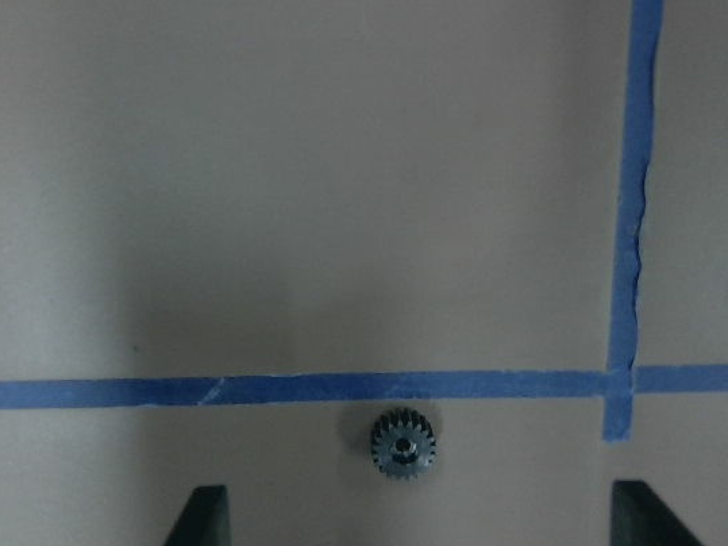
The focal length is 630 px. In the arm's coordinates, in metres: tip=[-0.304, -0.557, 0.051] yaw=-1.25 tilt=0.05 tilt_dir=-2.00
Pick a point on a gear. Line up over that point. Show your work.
Gear: pixel (404, 438)
Spot straight below the gripper: (401, 426)
Error right in the image ≈ 0.002 m
Error up in the image ≈ -0.005 m
Image right, in the arm's axes = (cos(yaw), sin(yaw)) = (cos(-1.25), sin(-1.25)) = (0.315, -0.949)
Image up, in the arm's axes = (-sin(yaw), cos(yaw)) = (0.949, 0.315)
Move = error right × image right + error up × image up = 0.002 × (0.315, -0.949) + (-0.005) × (0.949, 0.315) = (-0.004, -0.003) m
Goal = tip + move = (-0.304, -0.557) + (-0.004, -0.003) = (-0.308, -0.560) m
Length of the move = √((-0.004)² + (-0.003)²) = 0.005 m
Lined up before the move (within 0.02 m)? 0.005 < 0.02, so yes
